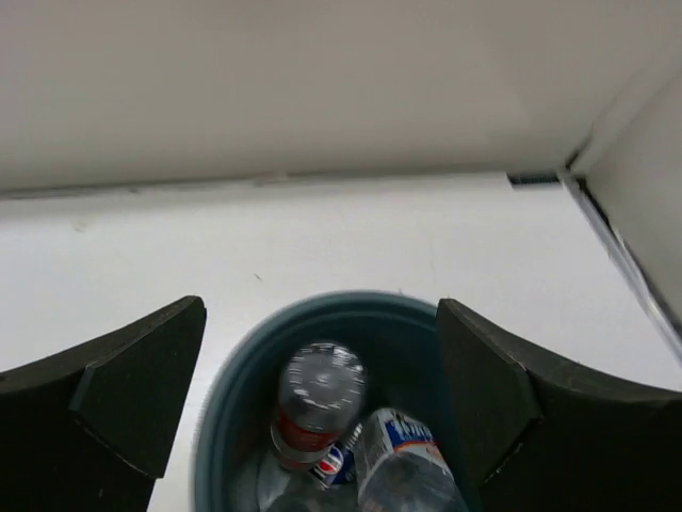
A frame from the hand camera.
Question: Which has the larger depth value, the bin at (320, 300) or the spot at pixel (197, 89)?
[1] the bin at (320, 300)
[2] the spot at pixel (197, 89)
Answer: 2

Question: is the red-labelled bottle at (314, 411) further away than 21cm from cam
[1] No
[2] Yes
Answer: 2

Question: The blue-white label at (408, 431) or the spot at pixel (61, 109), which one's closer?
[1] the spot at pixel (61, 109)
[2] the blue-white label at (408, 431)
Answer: 2

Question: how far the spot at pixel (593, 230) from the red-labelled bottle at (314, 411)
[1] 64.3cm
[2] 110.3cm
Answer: 1

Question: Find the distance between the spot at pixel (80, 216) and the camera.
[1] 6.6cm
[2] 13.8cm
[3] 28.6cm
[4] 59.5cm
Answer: 4

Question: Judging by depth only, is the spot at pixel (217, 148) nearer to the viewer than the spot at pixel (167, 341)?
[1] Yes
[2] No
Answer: 2

